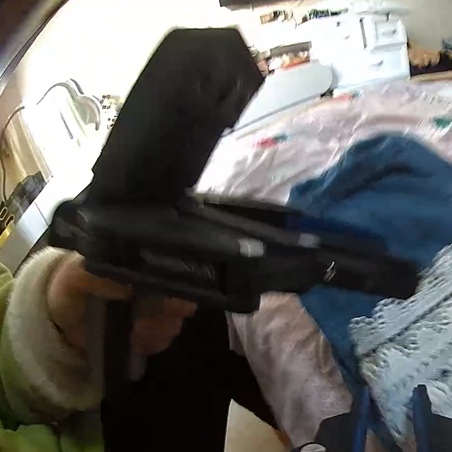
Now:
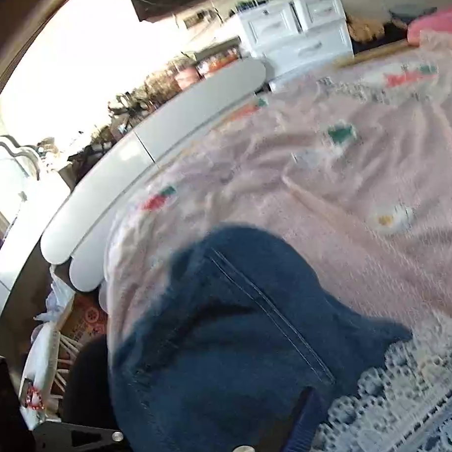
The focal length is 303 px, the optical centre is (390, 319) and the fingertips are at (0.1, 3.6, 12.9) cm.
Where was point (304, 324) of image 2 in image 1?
out of view
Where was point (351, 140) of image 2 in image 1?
[451, 126]
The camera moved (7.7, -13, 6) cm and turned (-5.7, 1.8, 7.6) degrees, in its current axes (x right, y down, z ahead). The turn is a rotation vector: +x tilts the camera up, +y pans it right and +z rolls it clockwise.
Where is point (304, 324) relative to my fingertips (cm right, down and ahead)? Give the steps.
In image 1: out of view, so can't triangulate
Depth by eye ≈ 14.5 cm
Right of the camera = (x - centre x) * depth / focal length = (304 - 390) * 14.5 / 303 = -4.1 cm
Down from the camera = (y - centre y) * depth / focal length = (324 - 319) * 14.5 / 303 = 0.2 cm
From the fingertips = (right, down, depth) - fingertips = (-4.1, 0.2, 14.5) - (0.1, 3.6, 12.9) = (-4.2, -3.4, 1.6) cm
Would the fingertips close on that exact spot? no
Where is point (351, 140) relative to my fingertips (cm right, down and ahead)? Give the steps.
In image 1: (451, 126)
Lens distortion: too large to triangulate
Depth by eye ≈ 27.2 cm
Right of the camera ≈ -4.0 cm
Down from the camera ≈ -18.6 cm
From the fingertips = (right, down, depth) - fingertips = (-4.0, -18.6, 27.2) - (0.1, 3.6, 12.9) = (-4.1, -22.2, 14.3) cm
Would the fingertips close on that exact spot? no
